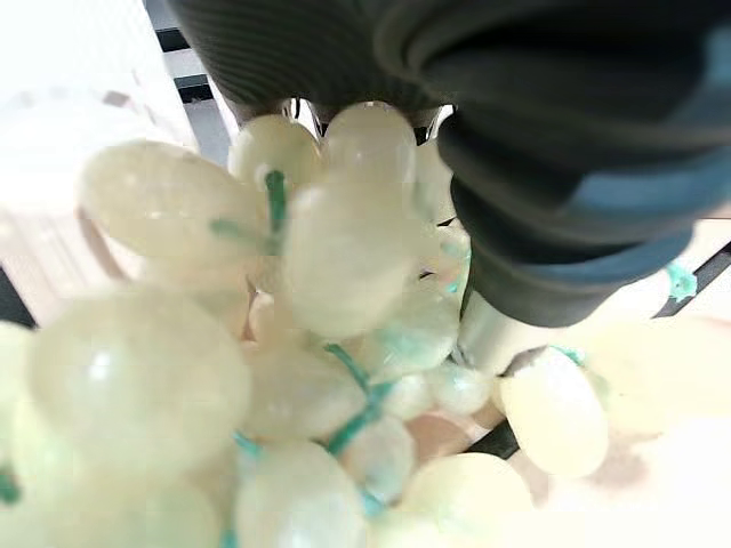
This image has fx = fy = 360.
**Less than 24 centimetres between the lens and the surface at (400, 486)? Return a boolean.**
true

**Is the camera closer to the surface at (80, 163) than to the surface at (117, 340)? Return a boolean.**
false

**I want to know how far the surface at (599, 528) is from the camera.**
roughly 9.6 centimetres

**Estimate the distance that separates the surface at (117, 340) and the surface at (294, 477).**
roughly 4.7 centimetres

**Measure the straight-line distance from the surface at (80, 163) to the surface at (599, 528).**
roughly 17.5 centimetres

